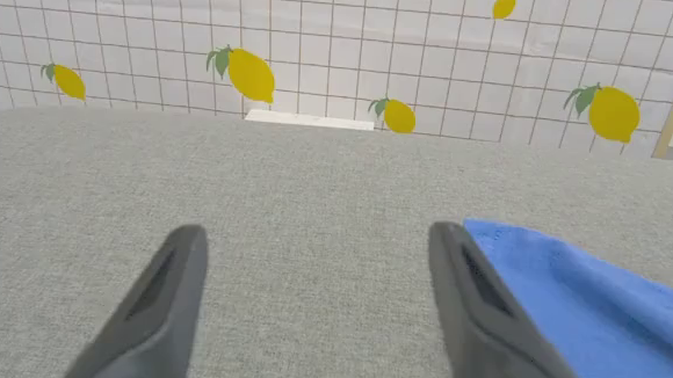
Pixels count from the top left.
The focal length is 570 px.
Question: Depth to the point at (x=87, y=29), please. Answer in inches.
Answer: 37.1 in

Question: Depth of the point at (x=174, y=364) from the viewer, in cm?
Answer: 8.4 cm

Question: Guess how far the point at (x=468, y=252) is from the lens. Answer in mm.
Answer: 99 mm

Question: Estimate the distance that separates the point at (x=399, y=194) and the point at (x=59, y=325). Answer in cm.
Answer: 20.7 cm

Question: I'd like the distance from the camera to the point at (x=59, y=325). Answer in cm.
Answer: 24.3 cm

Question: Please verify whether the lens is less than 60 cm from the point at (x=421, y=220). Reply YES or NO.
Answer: YES

